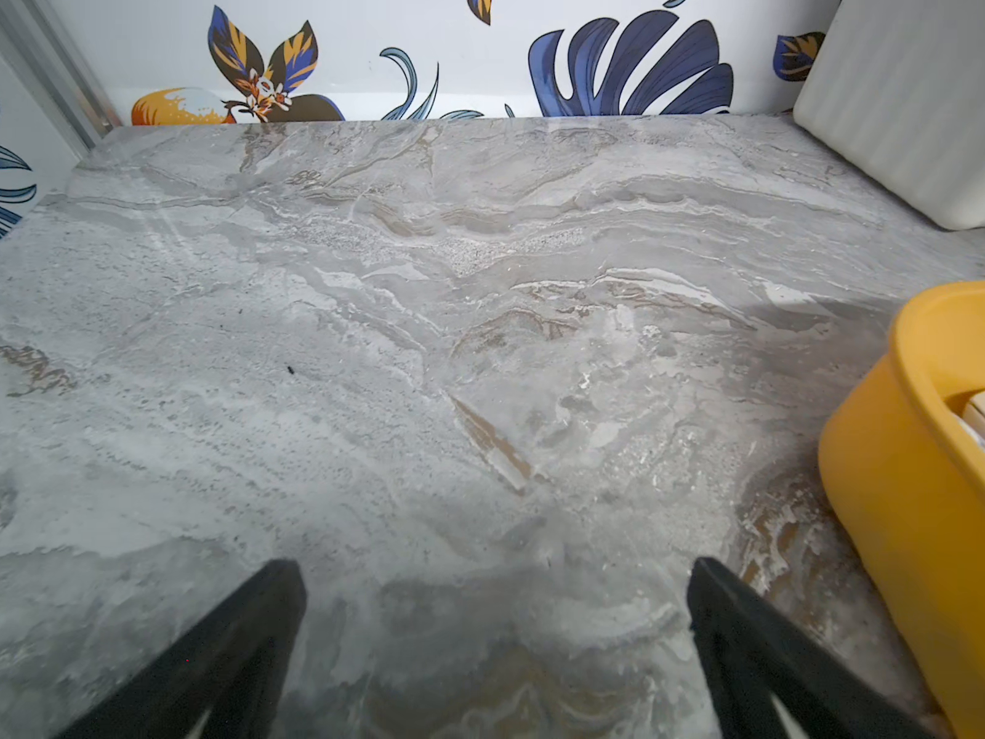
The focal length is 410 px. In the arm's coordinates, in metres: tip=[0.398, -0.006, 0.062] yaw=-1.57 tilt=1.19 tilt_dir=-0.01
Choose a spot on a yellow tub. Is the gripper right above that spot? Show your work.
Yellow tub: at (966, 350)
Going straight down, the gripper lands at: (493, 631)
Gap right in the image: about 0.172 m
Gap up in the image: about 0.075 m
Image right, in the arm's axes = (cos(yaw), sin(yaw)) = (cos(-1.57), sin(-1.57)) = (0.001, -1.000)
Image up, in the arm's axes = (-sin(yaw), cos(yaw)) = (1.000, 0.001)
Move = gap right * image right + gap up * image up = 0.172 * (0.001, -1.000) + 0.075 * (1.000, 0.001) = (0.075, -0.172) m
Target = tip + move = (0.398, -0.006) + (0.075, -0.172) = (0.473, -0.178) m
Distance to move = sqrt(0.075^2 + (-0.172)^2) = 0.188 m
Lined up (within 0.02 m)? 0.188 >= 0.02, so no
